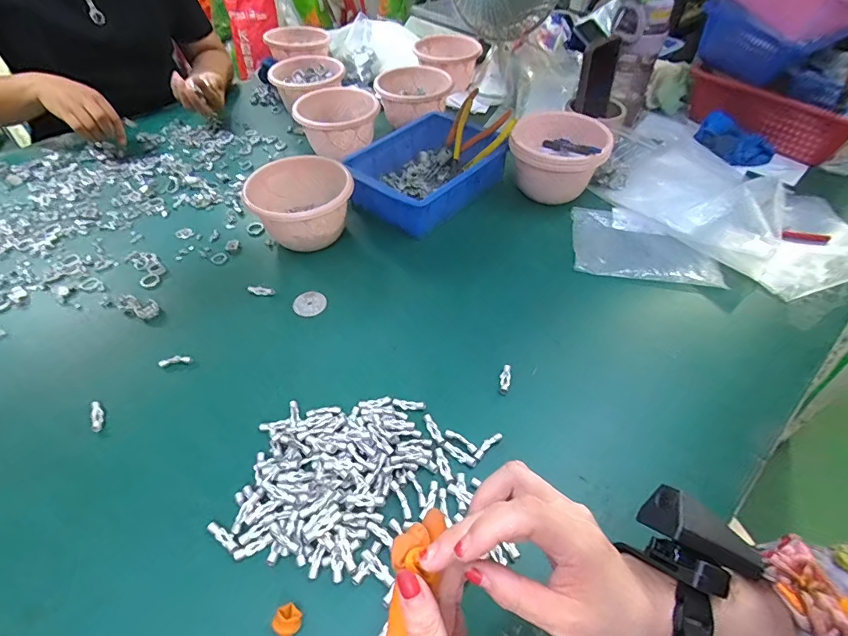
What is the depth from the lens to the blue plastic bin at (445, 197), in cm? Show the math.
Edges: (387, 222), (507, 141)
Actual size parallel to the image plane ~ 24.0 cm
Size in pixels = sqrt((507 - 387)**2 + (222 - 141)**2) = 145 px
Focal length ~ 420 px
Distance from the camera = focal length * actual size / size in pixels = 420 * 24.0 / 145 = 69.5 cm
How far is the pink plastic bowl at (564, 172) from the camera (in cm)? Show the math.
Edges: (508, 143), (614, 143)
Actual size parallel to the image plane ~ 17.1 cm
Size in pixels = 614 - 508 = 106 px
Distance from the camera = focal length * actual size / size in pixels = 420 * 17.1 / 106 = 67.8 cm
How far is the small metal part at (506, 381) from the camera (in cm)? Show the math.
Edges: (505, 364), (505, 395)
Actual size parallel to the image plane ~ 3.6 cm
Size in pixels = 395 - 364 = 31 px
Distance from the camera = focal length * actual size / size in pixels = 420 * 3.6 / 31 = 48.8 cm
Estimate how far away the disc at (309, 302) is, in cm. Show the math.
Edges: (292, 304), (327, 304)
Actual size parallel to the image plane ~ 4.7 cm
Size in pixels = 327 - 292 = 35 px
Distance from the camera = focal length * actual size / size in pixels = 420 * 4.7 / 35 = 56.4 cm
